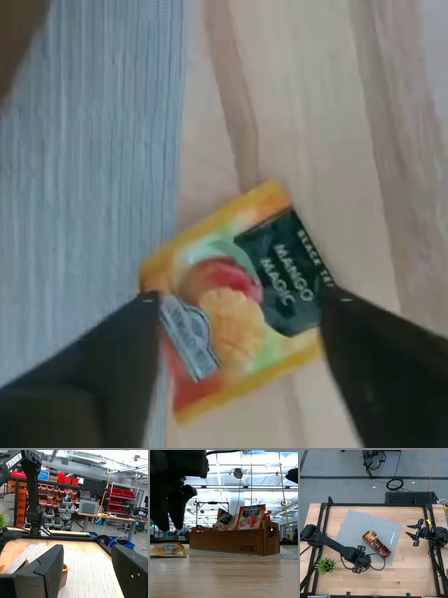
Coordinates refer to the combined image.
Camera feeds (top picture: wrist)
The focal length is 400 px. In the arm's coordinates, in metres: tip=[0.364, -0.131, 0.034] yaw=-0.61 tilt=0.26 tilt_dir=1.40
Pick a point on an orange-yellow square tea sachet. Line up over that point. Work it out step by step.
Orange-yellow square tea sachet: pixel (237, 299)
Spot straight below the gripper: (239, 277)
Error right in the image ≈ 0.000 m
Error up in the image ≈ -0.006 m
Image right, in the arm's axes = (cos(yaw), sin(yaw)) = (cos(-0.61), sin(-0.61)) = (0.820, -0.573)
Image up, in the arm's axes = (-sin(yaw), cos(yaw)) = (0.573, 0.820)
Move = error right × image right + error up × image up = 0.000 × (0.820, -0.573) + (-0.006) × (0.573, 0.820) = (-0.003, -0.005) m
New position = tip + move = (0.364, -0.131) + (-0.003, -0.005) = (0.361, -0.136) m
Length of the move = √((-0.003)² + (-0.005)²) = 0.006 m
Lined up before the move (within 0.02 m)? 0.006 < 0.02, so yes
